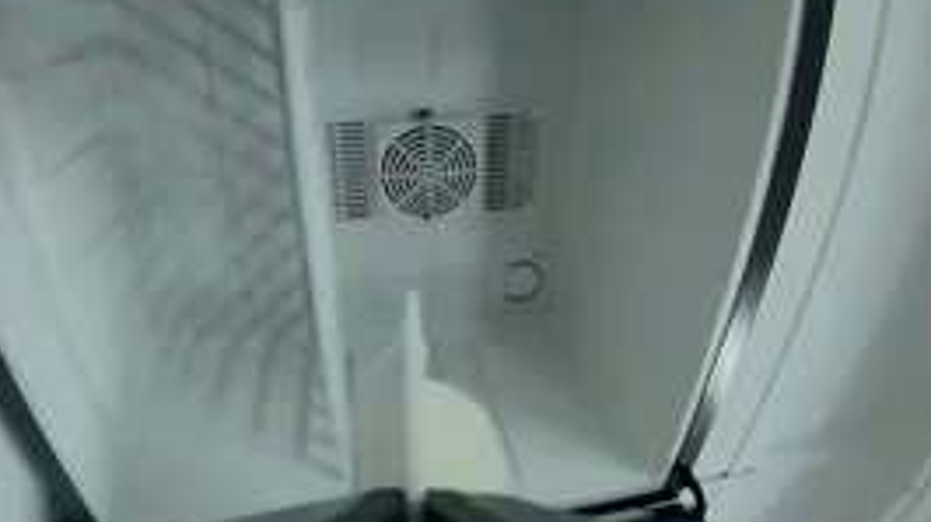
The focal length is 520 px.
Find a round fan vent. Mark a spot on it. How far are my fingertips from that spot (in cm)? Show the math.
Where the fingertips would meet: at (455, 471), depth ~ 11.0 cm
Round fan vent: at (432, 162), depth ~ 43.1 cm
Forward = object depth - fingertip depth = 43.1 - 11.0 = 32.1 cm
Right of the fingertips ~ 0.3 cm
Down from the fingertips ~ -10.8 cm
Distance = sqrt(forward**2 + right**2 + down**2) = sqrt(32.1**2 + 0.3**2 + (-10.8)**2) = 33.9 cm
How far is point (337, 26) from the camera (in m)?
0.382
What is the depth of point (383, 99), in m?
0.414
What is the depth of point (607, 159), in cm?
39.9
